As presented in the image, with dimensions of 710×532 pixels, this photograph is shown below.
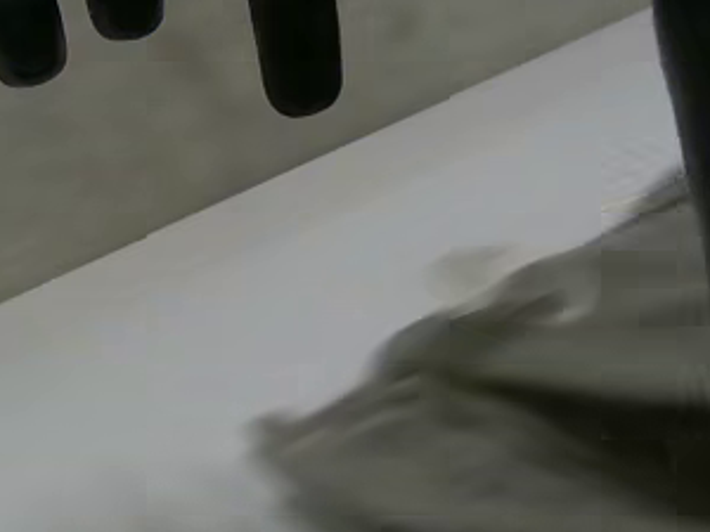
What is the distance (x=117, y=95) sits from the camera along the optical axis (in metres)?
0.630

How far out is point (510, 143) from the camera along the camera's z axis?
613 millimetres

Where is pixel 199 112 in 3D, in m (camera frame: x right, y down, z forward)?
(-0.111, -0.108, 0.664)

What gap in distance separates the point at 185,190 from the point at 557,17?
37.3cm

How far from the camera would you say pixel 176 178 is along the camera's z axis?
65.9cm

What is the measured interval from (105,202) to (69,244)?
1.50 inches

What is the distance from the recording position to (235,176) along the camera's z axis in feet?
2.240

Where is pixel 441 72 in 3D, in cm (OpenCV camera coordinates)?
(6.9, -15.6, 76.9)

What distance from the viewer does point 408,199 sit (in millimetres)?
571

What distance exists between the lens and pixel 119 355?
0.485 metres

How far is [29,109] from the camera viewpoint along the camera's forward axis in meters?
0.600

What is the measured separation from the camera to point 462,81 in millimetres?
779

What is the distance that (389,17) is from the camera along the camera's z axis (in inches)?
29.03

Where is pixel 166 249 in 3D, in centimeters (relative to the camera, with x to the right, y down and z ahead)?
(-12.5, -1.0, 61.1)

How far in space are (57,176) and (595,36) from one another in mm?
470
